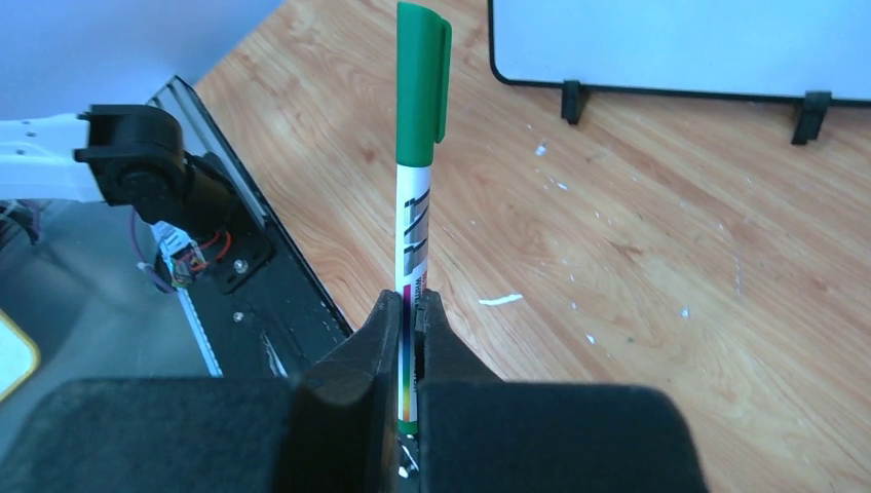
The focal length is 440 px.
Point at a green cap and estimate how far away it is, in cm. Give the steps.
Position in the image: (421, 28)
Opposite edges: (396, 84), (446, 85)
Span in the image = sqrt((446 - 396)^2 + (85 - 84)^2) = 50 px
Actual span ≈ 1.3 cm
Depth = focal length * actual span / span in the image = 440 * 1.3 / 50 = 11.4 cm
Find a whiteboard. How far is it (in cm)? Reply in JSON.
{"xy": [769, 48], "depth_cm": 28.4}
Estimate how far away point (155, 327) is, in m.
0.469
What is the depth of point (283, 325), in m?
0.408
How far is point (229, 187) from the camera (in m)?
0.486
